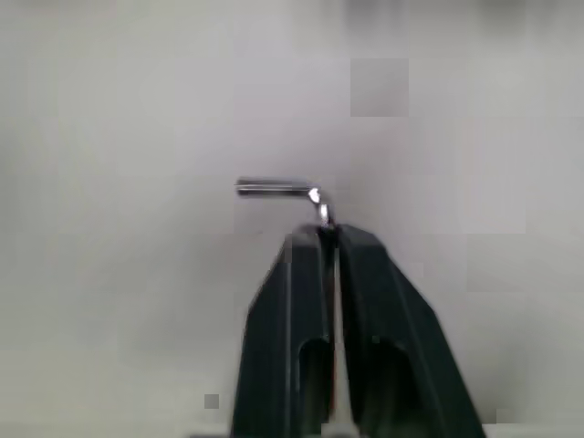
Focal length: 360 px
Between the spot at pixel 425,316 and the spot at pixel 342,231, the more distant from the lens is the spot at pixel 342,231.
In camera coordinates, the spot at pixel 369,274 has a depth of seven centimetres.
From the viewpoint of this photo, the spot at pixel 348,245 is eight centimetres away.
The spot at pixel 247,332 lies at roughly six centimetres from the camera.
